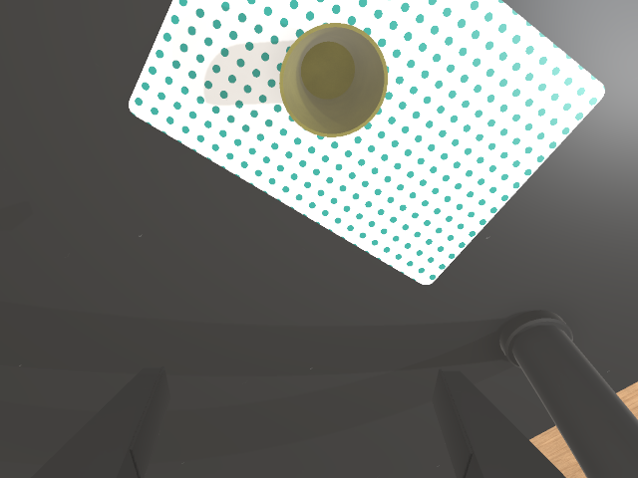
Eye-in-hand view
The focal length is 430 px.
**Question:** What's the spatial distance between the cup at pixel [333, 80] and point [413, 166]?
A. 23.6 cm
B. 13.4 cm
**Answer:** B.

**Question:** Estimate the camera's range to the cup at pixel [333, 80].
A. 397.2 cm
B. 44.8 cm
C. 191.9 cm
D. 92.7 cm
**Answer:** B.

**Question:** How far does the camera sit from point [21, 153]?
A. 211.7 cm
B. 47.7 cm
C. 100.5 cm
**Answer:** B.

**Question:** What depth does the camera see point [52, 55] at?
A. 201.7 cm
B. 93.4 cm
C. 43.2 cm
**Answer:** C.

**Question:** Relative to the camera, is point [270, 187] farther off than point [339, 454]?
A. No
B. Yes
**Answer:** A.

